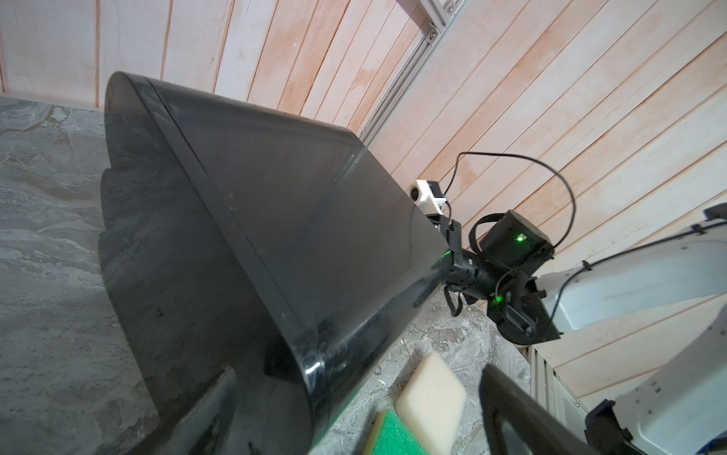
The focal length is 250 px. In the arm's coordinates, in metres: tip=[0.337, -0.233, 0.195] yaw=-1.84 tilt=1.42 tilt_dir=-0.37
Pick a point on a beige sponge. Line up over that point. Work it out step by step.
Beige sponge: pixel (430, 403)
Spot straight below the gripper: (340, 390)
Gap right in the picture ≈ 0.211 m
Gap up in the picture ≈ 0.084 m (measured in the arm's xy plane; from this camera angle, the point appears below the landing spot)
Picture right, in the arm's axes = (cos(yaw), sin(yaw)) = (cos(-1.84), sin(-1.84)) = (-0.266, -0.964)
Picture up, in the arm's axes = (-sin(yaw), cos(yaw)) = (0.964, -0.266)
Move = gap right * picture right + gap up * picture up = 0.211 * (-0.266, -0.964) + 0.084 * (0.964, -0.266) = (0.025, -0.226) m
New position = tip + move = (0.337, -0.233) + (0.025, -0.226) = (0.362, -0.459) m
Distance to move = sqrt(0.025^2 + (-0.226)^2) = 0.227 m
Lined up to begin with (within 0.02 m)? 0.227 >= 0.02, so no
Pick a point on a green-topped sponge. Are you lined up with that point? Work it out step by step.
Green-topped sponge: pixel (392, 440)
Spot straight below the gripper: (340, 390)
Gap right in the picture ≈ 0.150 m
Gap up in the picture ≈ 0.042 m (measured in the arm's xy plane; from this camera angle, the point appears below the landing spot)
Picture right, in the arm's axes = (cos(yaw), sin(yaw)) = (cos(-1.84), sin(-1.84)) = (-0.266, -0.964)
Picture up, in the arm's axes = (-sin(yaw), cos(yaw)) = (0.964, -0.266)
Move = gap right * picture right + gap up * picture up = 0.150 * (-0.266, -0.964) + 0.042 * (0.964, -0.266) = (0.001, -0.156) m
New position = tip + move = (0.337, -0.233) + (0.001, -0.156) = (0.338, -0.389) m
Distance to move = sqrt(0.001^2 + (-0.156)^2) = 0.156 m
Lined up (within 0.02 m)? 0.156 >= 0.02, so no
